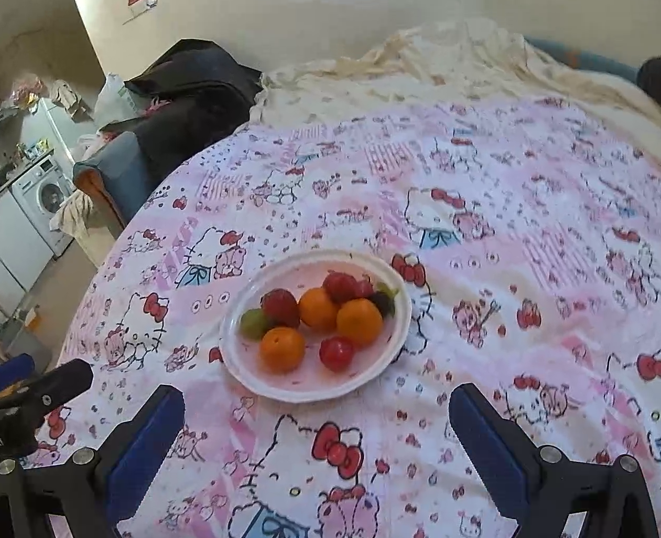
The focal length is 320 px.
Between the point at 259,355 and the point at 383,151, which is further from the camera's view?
the point at 383,151

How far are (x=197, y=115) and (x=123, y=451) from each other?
3.718 feet

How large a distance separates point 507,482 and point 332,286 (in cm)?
29.3

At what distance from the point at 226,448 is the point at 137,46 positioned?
72.04 inches

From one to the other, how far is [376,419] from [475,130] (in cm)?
61.9

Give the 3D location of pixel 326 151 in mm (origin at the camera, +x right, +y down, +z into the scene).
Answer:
(-6, -245, 644)

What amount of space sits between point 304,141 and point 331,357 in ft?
2.041

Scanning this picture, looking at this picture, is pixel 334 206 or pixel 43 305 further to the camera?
pixel 43 305

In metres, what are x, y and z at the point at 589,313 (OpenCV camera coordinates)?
(0.258, 0.037, 0.242)

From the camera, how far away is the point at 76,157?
83.16 inches

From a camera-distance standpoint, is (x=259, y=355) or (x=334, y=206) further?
(x=334, y=206)

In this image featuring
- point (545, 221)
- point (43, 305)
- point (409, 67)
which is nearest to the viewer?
point (545, 221)

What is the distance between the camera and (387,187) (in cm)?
49.7

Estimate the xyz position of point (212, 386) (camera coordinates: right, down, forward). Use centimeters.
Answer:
(-11.6, 11.4, 28.6)

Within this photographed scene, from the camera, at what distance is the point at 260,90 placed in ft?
4.564

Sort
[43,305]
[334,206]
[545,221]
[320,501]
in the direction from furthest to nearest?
[43,305] → [334,206] → [545,221] → [320,501]

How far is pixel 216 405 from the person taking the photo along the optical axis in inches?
10.85

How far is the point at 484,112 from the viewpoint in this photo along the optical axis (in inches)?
28.22

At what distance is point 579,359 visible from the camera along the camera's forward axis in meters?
0.222

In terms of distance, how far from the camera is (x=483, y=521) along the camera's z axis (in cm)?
14.9

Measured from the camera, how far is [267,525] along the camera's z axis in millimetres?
174

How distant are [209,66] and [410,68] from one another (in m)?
0.810

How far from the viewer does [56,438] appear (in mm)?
225
